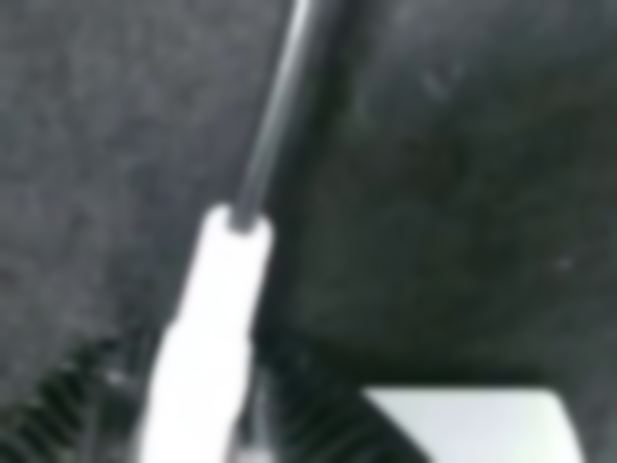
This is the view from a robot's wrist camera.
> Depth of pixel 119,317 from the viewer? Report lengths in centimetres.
around 11.4 centimetres
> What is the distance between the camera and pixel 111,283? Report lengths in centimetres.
around 11.0 centimetres
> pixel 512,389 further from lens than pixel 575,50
yes
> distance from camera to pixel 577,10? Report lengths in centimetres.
around 9.3 centimetres
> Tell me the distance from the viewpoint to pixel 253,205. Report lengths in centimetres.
around 9.6 centimetres
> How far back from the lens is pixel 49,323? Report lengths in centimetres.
around 11.3 centimetres
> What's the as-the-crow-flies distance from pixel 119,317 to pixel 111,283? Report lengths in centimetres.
around 0.6 centimetres
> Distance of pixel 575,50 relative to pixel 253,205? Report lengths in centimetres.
around 3.9 centimetres
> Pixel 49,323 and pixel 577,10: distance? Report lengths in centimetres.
around 7.7 centimetres
